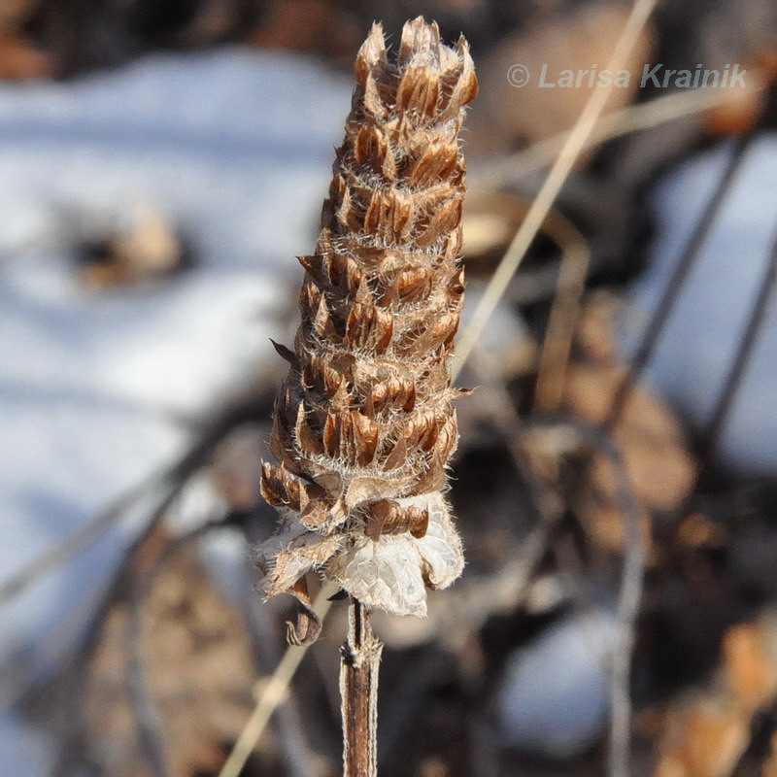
the blurred branch @ [678, 279] z-depth: 13.6 centimeters
the blurred dry leaf @ [631, 435] depth from viewpoint: 16.3 centimeters
length of the dried plant debris @ [377, 344]: 4.2 centimeters
